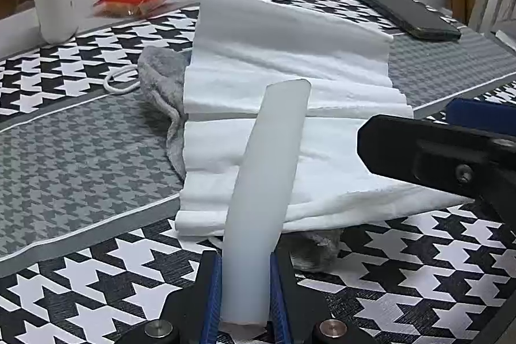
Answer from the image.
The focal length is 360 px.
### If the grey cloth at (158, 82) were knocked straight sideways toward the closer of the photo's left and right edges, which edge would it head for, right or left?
left

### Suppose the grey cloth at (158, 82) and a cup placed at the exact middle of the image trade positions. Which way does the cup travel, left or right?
left

